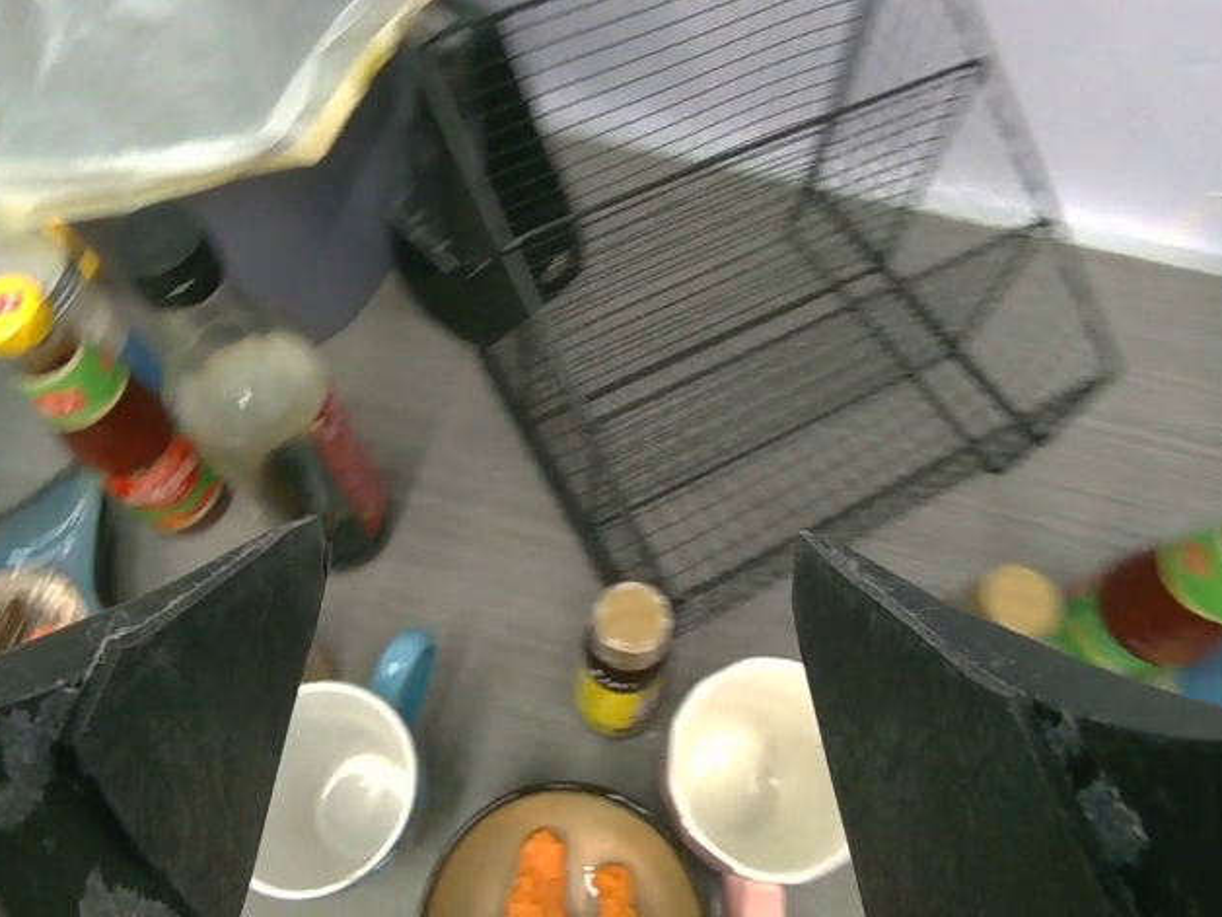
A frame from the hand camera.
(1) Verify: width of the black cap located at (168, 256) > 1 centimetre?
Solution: Yep.
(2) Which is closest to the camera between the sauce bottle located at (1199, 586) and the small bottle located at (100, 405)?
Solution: sauce bottle
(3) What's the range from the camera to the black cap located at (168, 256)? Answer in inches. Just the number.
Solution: 10.9
